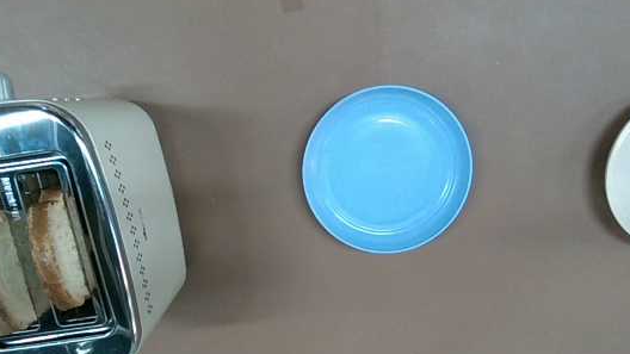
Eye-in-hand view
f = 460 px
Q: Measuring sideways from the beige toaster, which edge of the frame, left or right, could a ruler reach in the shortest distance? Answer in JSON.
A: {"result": "left"}
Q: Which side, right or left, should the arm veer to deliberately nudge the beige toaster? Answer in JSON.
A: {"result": "left"}
